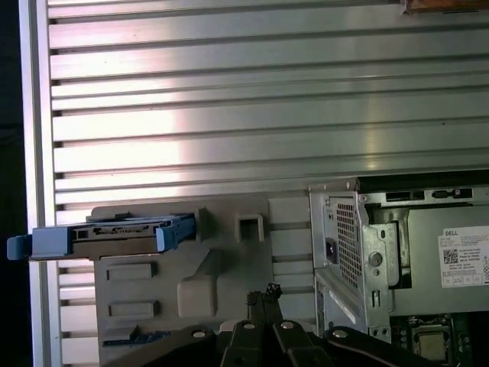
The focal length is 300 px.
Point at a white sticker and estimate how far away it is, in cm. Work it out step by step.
Pixel: (464, 246)
Edge pixels: (463, 228), (466, 286)
Size in the image = √((466 - 463)² + (286 - 228)²) = 58 px
Actual size ≈ 4.2 cm
Distance from the camera = focal length · actual size / size in the image = 300 · 4.2 / 58 = 21.7 cm
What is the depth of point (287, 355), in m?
0.094
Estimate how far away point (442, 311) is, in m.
0.216
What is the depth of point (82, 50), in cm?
38.5
